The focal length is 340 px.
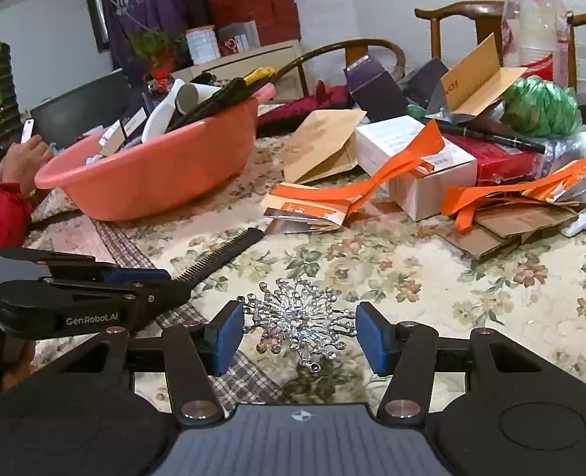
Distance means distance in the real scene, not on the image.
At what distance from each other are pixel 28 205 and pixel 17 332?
1.636ft

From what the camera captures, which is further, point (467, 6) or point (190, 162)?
point (467, 6)

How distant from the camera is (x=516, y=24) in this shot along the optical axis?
36.1 centimetres

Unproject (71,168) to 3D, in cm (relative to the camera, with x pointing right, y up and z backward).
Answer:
(-34.0, 10.3, -44.4)

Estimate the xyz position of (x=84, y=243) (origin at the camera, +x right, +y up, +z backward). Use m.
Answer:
(-0.272, -0.009, -0.393)

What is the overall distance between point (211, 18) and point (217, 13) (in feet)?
0.21

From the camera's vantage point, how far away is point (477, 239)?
0.23 m

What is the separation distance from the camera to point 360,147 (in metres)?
0.33

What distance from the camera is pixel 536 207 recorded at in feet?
0.76

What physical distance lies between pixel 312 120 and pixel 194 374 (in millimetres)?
405

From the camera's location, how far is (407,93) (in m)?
0.41

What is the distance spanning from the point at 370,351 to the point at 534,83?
0.31 metres

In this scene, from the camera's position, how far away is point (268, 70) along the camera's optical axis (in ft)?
1.02

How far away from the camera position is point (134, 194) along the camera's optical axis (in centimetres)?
34.4

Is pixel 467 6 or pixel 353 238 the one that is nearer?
pixel 353 238

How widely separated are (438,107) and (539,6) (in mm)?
253

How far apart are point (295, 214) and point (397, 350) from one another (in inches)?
8.40

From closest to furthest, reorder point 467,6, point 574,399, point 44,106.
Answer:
point 574,399 → point 467,6 → point 44,106

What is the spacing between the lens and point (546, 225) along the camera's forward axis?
20.5 cm

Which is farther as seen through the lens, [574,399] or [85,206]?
[85,206]

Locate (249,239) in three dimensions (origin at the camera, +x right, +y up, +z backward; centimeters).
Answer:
(-3.9, -0.1, -31.2)

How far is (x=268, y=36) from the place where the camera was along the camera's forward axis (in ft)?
4.71

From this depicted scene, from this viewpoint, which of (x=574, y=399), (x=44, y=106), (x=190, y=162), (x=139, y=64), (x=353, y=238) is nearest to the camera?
(x=574, y=399)
